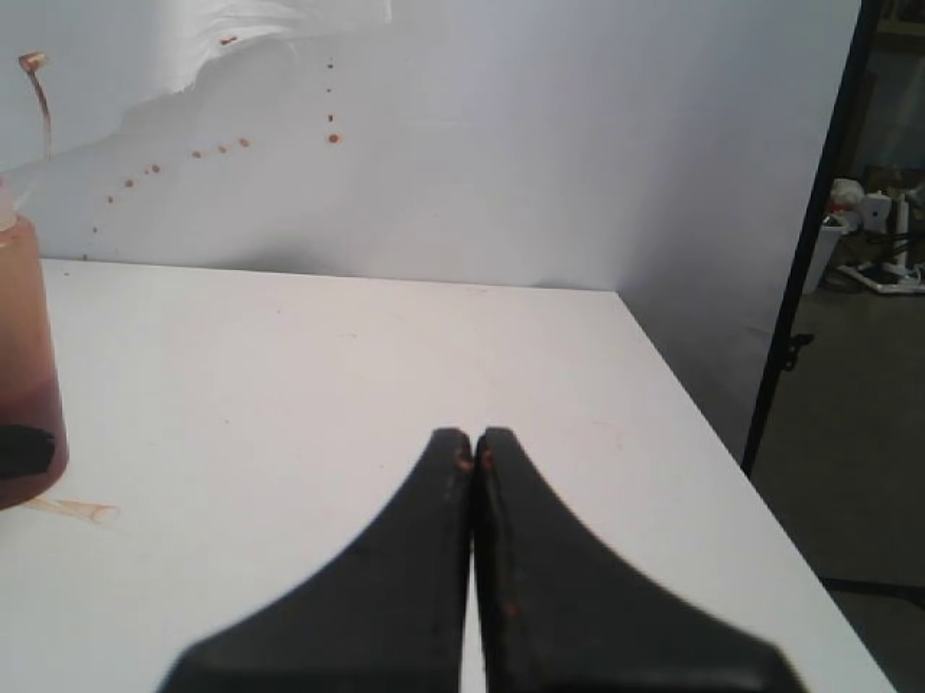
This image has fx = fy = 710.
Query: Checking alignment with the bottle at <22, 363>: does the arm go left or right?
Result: left
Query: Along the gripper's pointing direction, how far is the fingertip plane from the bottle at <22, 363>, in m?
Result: 0.190 meters
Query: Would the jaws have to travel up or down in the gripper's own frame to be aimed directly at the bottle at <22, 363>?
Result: down
